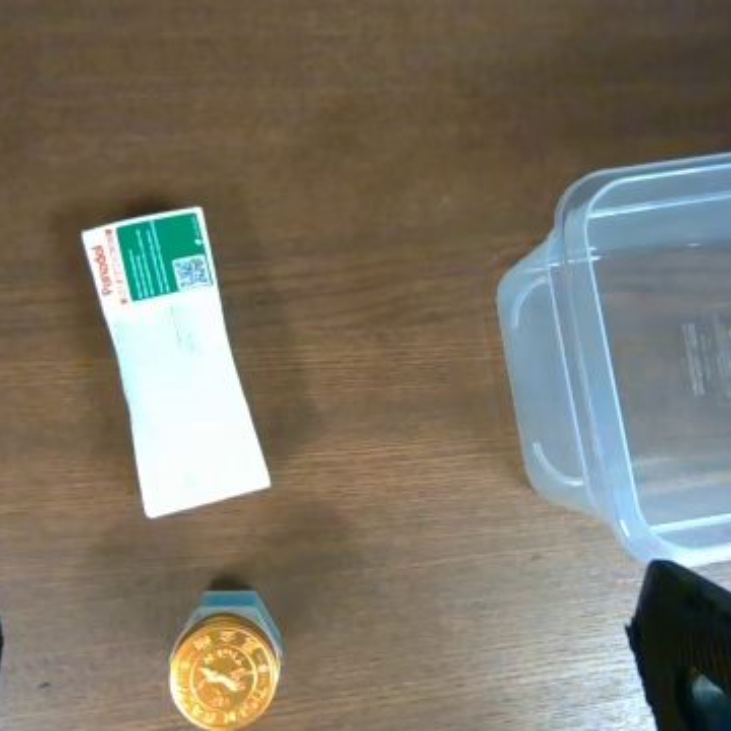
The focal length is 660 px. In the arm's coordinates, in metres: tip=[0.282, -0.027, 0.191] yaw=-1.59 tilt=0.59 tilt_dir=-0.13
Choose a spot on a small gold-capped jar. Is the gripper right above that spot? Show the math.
Small gold-capped jar: pixel (224, 679)
Spot straight below the gripper: (285, 498)
Offset right in the image ≈ -0.021 m
Offset up in the image ≈ -0.059 m
Image right, in the arm's axes = (cos(yaw), sin(yaw)) = (cos(-1.59), sin(-1.59)) = (-0.019, -1.000)
Image up, in the arm's axes = (-sin(yaw), cos(yaw)) = (1.000, -0.019)
Move = offset right * image right + offset up * image up = -0.021 * (-0.019, -1.000) + (-0.059) * (1.000, -0.019) = (-0.059, 0.022) m
Goal = tip + move = (0.282, -0.027) + (-0.059, 0.022) = (0.223, -0.005) m
Length of the move = sqrt((-0.059)^2 + 0.022^2) = 0.063 m
Lined up (within 0.02 m)? 0.063 >= 0.02, so no
